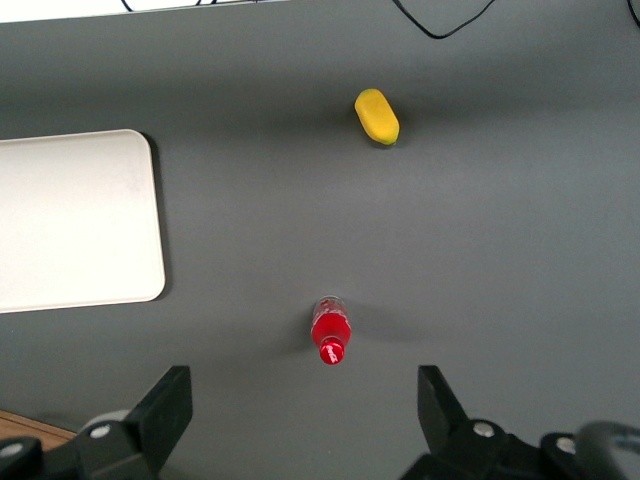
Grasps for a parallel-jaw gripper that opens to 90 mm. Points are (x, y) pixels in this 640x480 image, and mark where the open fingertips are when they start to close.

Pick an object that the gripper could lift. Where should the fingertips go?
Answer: [[354, 133], [393, 101]]

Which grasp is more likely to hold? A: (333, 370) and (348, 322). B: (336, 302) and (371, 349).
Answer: A

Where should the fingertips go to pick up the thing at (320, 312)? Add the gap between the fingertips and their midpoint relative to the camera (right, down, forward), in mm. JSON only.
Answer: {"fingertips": [[306, 336], [357, 341]], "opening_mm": 61, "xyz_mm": [8, 116, 454]}

